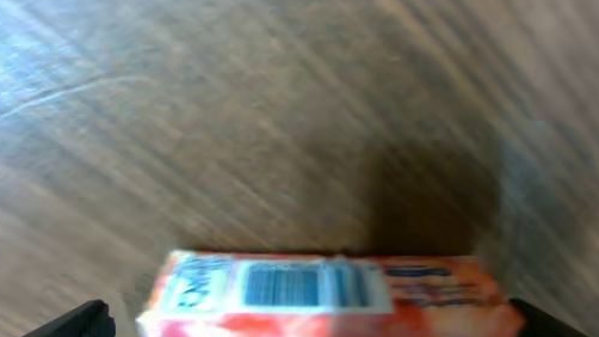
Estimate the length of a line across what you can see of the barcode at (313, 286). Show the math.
Actual size ≈ 2.9 cm
Opposite edges: (241, 285), (384, 287)
Size in pixels = √((384 − 241)² + (287 − 285)²) = 143 px
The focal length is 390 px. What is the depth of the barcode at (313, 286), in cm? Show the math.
Depth = focal length × actual size / size in pixels = 390 × 2.9 / 143 = 7.9 cm
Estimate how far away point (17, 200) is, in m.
0.090
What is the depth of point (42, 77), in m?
0.077
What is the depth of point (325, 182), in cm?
8.7
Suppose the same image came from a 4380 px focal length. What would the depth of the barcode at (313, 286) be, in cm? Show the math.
Depth = focal length × actual size / size in pixels = 4380 × 2.9 / 143 = 88.8 cm
